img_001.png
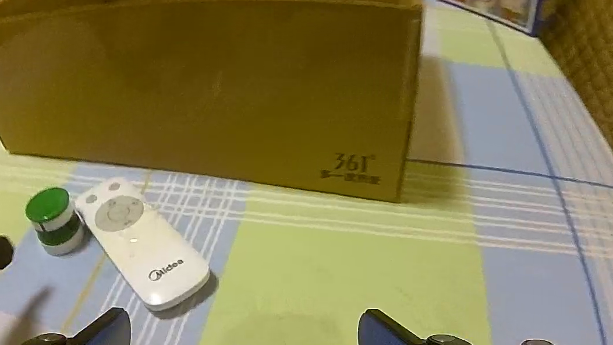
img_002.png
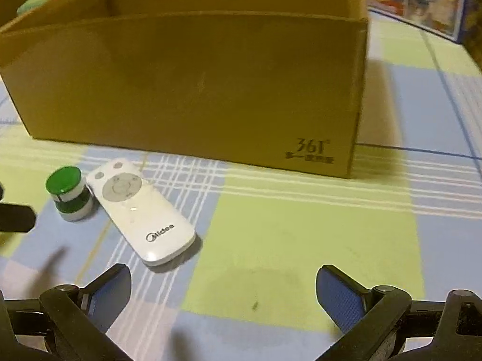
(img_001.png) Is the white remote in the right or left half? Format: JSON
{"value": "left"}
